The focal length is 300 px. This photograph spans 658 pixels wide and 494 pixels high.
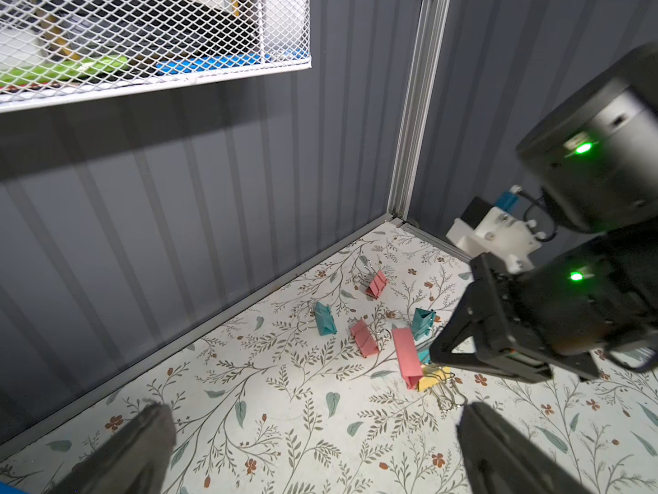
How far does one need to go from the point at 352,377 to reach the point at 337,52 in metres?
0.45

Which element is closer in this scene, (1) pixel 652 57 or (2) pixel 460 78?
(1) pixel 652 57

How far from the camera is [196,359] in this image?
43.4cm

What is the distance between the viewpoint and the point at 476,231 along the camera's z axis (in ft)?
0.89

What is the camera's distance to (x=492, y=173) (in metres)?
0.62

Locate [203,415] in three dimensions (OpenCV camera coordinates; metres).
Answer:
(-0.161, 0.200, 0.378)

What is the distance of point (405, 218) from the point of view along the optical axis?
79.5 cm

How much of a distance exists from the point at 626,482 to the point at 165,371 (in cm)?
56.4

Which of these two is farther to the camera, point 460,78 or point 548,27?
point 460,78

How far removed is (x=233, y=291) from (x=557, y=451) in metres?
0.49

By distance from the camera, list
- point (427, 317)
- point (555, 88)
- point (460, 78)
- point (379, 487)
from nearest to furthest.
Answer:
point (379, 487), point (427, 317), point (555, 88), point (460, 78)

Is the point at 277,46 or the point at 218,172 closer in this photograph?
the point at 277,46

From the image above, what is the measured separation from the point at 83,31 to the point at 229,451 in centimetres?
39.1

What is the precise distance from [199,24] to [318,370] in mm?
391

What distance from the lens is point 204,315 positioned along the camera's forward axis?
506 mm

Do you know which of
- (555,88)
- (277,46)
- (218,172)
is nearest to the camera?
(277,46)

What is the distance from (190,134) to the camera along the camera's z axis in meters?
0.36

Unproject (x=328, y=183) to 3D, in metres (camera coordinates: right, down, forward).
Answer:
(-0.003, -0.115, 0.588)

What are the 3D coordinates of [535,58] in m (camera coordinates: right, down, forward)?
(0.328, -0.281, 0.503)

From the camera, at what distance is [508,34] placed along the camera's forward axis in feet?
1.69

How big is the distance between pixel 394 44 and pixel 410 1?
0.07 m

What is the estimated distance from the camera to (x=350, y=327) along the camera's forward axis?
1.598 ft

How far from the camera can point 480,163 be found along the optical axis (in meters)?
0.63
